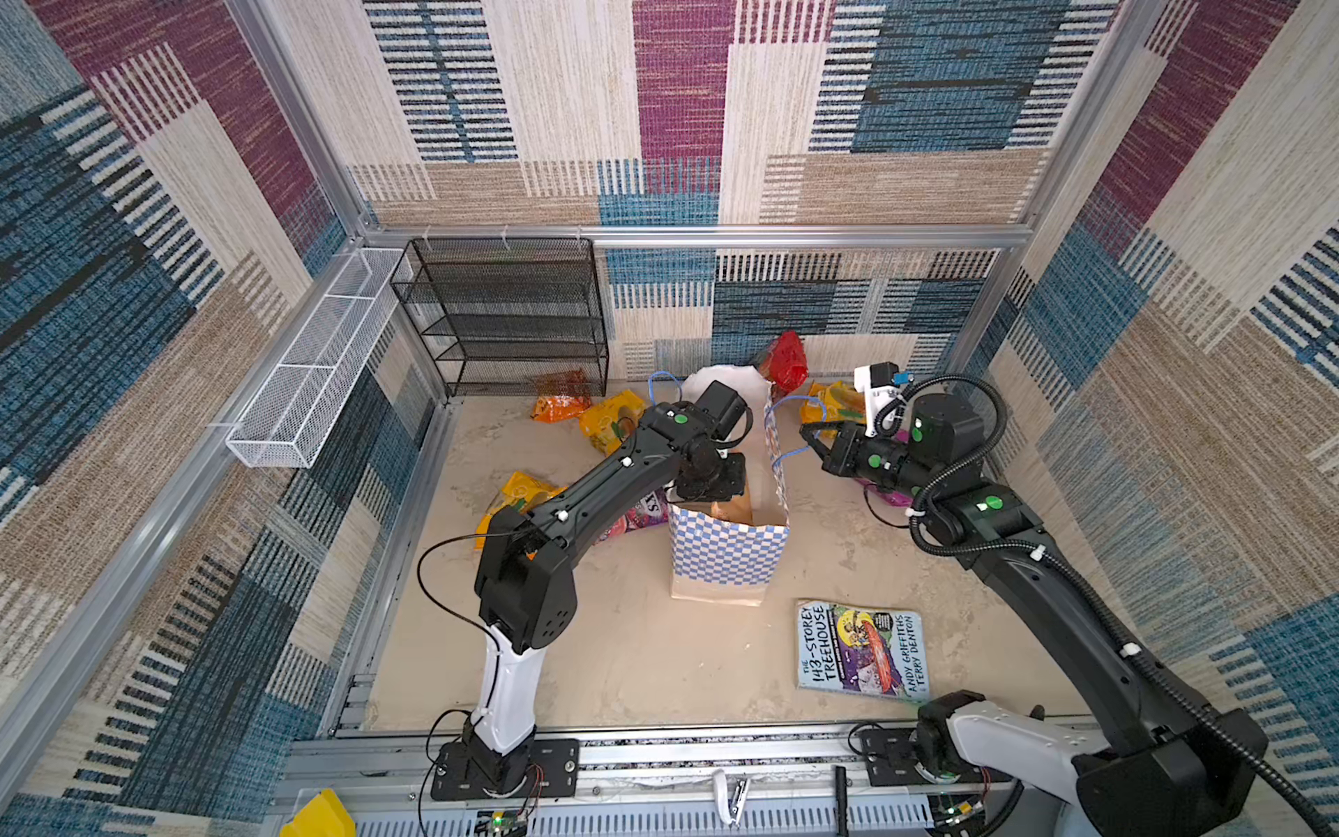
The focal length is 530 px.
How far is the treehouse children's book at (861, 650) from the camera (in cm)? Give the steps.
True size ≈ 19.8 cm
Endpoints: (797, 645), (925, 655)
Size in pixels = sqrt((925 - 797)^2 + (655 - 645)^2) = 128 px
Depth = focal length * true size / size in pixels = 530 * 19.8 / 128 = 82.0 cm
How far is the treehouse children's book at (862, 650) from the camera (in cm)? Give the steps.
True size ≈ 13.5 cm
Endpoints: (859, 695), (866, 605)
Size in pixels = sqrt((866 - 859)^2 + (695 - 605)^2) = 90 px
Depth = focal length * true size / size in pixels = 530 * 13.5 / 90 = 79.5 cm
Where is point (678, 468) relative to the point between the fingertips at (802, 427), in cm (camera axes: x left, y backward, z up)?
17.2, 10.5, -4.9
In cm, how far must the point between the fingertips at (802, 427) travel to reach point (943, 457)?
21.3
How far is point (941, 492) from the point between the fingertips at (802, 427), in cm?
22.0
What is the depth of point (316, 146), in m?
0.818
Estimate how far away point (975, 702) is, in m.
0.665
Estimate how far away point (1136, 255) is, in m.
0.765
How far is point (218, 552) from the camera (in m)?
0.654
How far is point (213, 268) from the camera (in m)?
0.655
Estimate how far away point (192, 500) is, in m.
0.593
